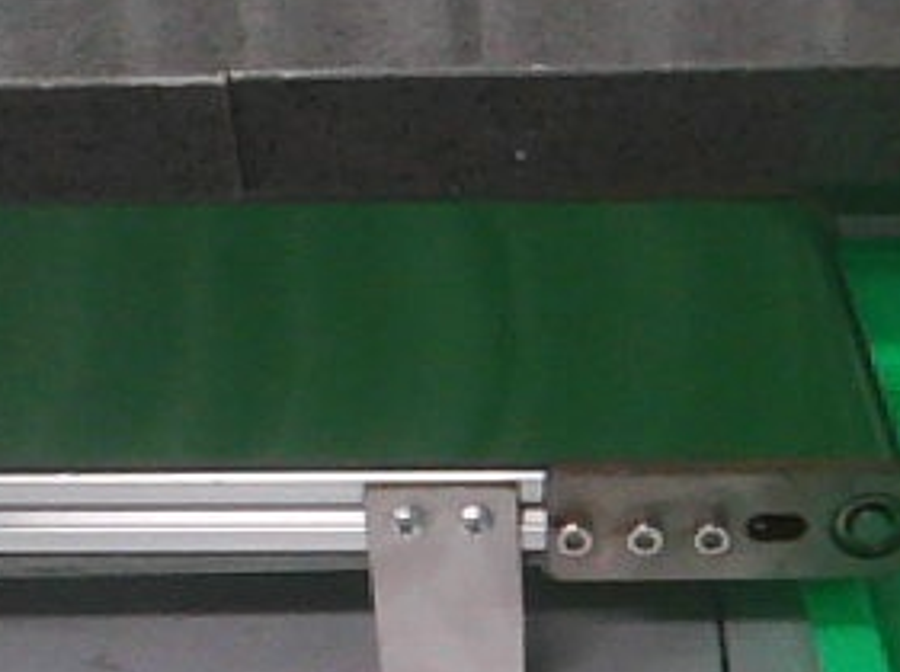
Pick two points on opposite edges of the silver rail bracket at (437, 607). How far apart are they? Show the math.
Actual size ≈ 3.2 cm
Opposite edges: (375, 610), (519, 605)
Size in the image = sqrt((519 - 375)^2 + (610 - 605)^2) = 144 px
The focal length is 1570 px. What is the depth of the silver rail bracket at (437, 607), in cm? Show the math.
Depth = focal length * actual size / size in the image = 1570 * 3.2 / 144 = 34.9 cm
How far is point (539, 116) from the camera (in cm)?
48.8
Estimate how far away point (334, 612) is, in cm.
40.7
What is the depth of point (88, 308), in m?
0.403
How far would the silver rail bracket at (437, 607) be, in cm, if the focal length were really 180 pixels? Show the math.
Depth = focal length * actual size / size in the image = 180 * 3.2 / 144 = 4.0 cm
